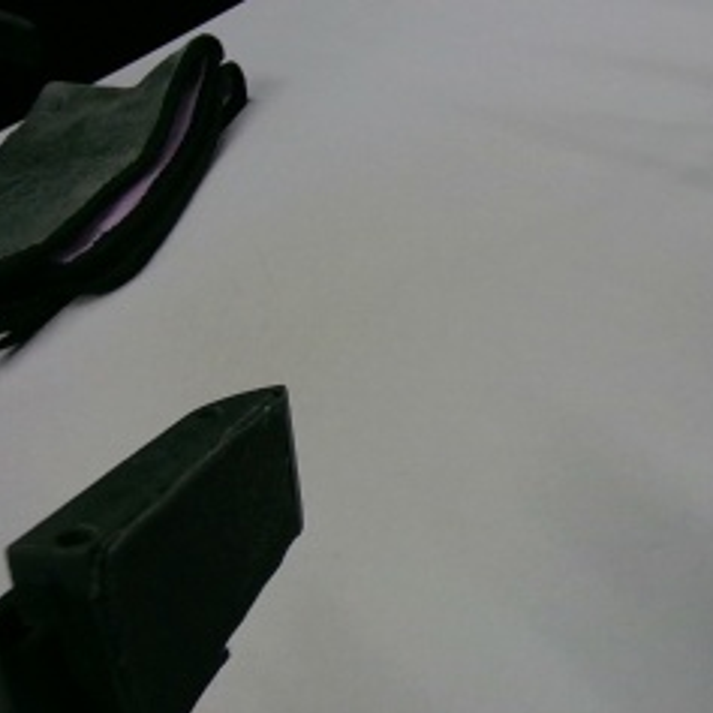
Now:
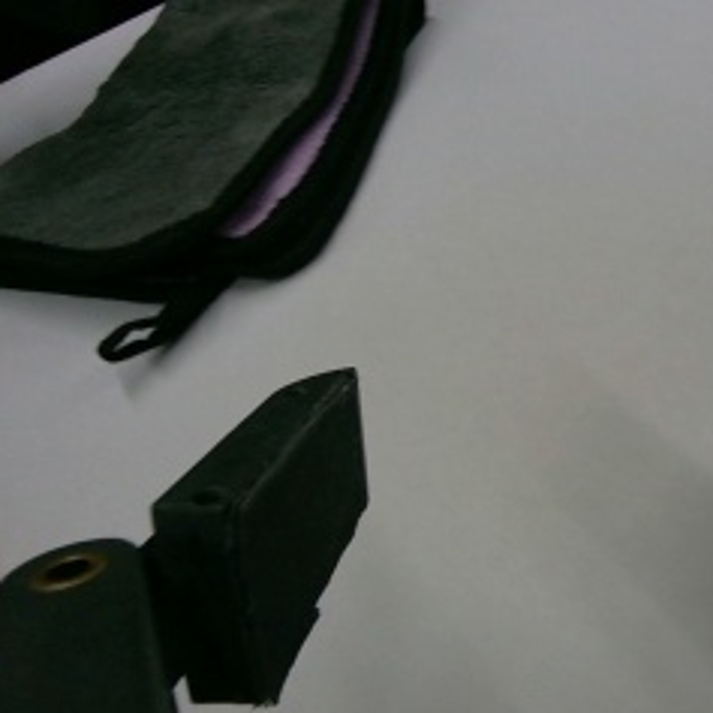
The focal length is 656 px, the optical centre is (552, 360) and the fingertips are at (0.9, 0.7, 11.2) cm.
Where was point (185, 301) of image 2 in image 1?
[31, 316]
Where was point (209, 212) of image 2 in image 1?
[42, 245]
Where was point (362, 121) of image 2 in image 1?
[183, 173]
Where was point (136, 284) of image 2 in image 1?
out of view
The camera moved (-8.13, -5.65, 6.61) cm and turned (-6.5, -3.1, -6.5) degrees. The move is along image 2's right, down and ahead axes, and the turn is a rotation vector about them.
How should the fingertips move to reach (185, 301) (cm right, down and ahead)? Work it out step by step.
Match in image 1: (31, 316)
Lens distortion: small
Corrected for the turn = (31, 316) rotated by (6.5, 3.1, 6.5) degrees = (90, 188)
Disparity in y = 188 − 301 = -113 px
Pixels from centre = 188 − 360 = -172 px
Depth = (focal length × move down − pixels from centre × move ahead) ÷ disparity = (656 × (-5.65) − (-172) × 6.61) ÷ (-113) = (-3706.4 − (-1136.92)) ÷ (-113) = -2569.48 ÷ (-113) = 22.7 cm
Right of the camera = (x − centre x) × depth ÷ focal length = (185 − 552) × 22.7 ÷ 656 = -12.7 cm
Down from the camera = (y − centre y) × depth ÷ focal length = (301 − 360) × 22.7 ÷ 656 = -2.0 cm
Offset = (right, down, depth) − fingertips = (-12.7, -2.0, 22.7) − (0.9, 0.7, 11.2) = (-13.6, -2.7, 11.5) cm
Would closing now pinch that exact spot? no
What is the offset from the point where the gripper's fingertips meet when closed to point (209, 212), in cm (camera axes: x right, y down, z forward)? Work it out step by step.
Match in image 1: (42, 245)
Lens distortion: small
Corrected for the turn = (42, 245) rotated by (6.5, 3.1, 6.5) degrees = (102, 117)
Disparity in x = 102 − 209 = -107 px
Pixels from centre = 102 − 552 = -450 px
Depth = (focal length × move right − pixels from centre × move ahead) ÷ disparity = (656 × (-8.13) − (-450) × 6.61) ÷ (-107) = (-5333.28 − (-2974.5)) ÷ (-107) = -2358.78 ÷ (-107) = 22.0 cm
Right of the camera = (x − centre x) × depth ÷ focal length = (209 − 552) × 22.0 ÷ 656 = -11.5 cm
Down from the camera = (y − centre y) × depth ÷ focal length = (212 − 360) × 22.0 ÷ 656 = -5.0 cm
Offset = (right, down, depth) − fingertips = (-11.5, -5.0, 22.0) − (0.9, 0.7, 11.2) = (-12.4, -5.7, 10.8) cm
Would closing now pinch that exact spot? no
